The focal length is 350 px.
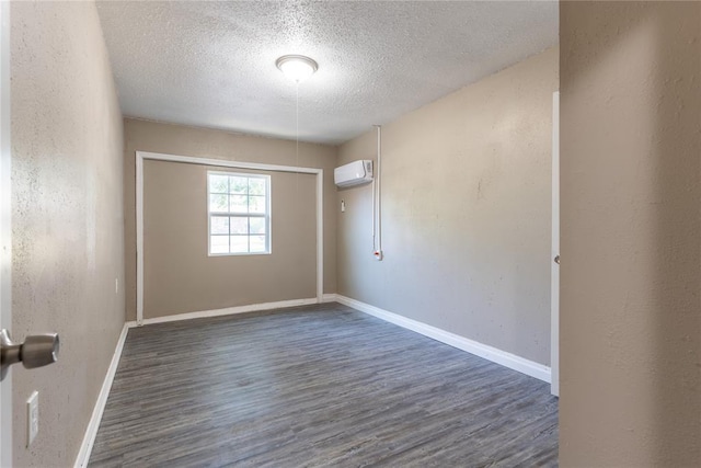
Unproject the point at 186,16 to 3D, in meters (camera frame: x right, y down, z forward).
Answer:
(-1.01, -1.33, 2.17)

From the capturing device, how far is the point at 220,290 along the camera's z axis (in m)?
4.62

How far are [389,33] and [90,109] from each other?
185 cm

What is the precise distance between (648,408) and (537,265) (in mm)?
2086

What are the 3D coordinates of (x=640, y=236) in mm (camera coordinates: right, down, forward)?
(592, 4, 719)

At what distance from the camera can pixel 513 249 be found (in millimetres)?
2814

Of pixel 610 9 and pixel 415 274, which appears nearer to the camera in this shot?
pixel 610 9

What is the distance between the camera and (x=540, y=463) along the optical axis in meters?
1.68

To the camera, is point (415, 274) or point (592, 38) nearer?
point (592, 38)

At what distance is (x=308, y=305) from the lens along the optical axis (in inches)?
203

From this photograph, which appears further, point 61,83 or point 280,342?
point 280,342

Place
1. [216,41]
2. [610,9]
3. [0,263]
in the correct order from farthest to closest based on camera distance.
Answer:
[216,41]
[610,9]
[0,263]

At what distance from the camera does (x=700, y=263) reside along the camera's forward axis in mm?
633

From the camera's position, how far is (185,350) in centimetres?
324

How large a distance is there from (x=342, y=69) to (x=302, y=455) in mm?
2678

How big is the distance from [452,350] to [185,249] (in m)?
3.34

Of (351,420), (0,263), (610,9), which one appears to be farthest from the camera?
(351,420)

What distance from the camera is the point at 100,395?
6.96 ft

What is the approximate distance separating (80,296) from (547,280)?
9.32ft

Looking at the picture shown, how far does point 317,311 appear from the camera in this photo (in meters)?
4.76

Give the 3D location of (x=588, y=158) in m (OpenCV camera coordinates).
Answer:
(0.55, -0.17, 0.81)

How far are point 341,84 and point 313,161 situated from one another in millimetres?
2141

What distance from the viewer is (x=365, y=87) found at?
3.21 m
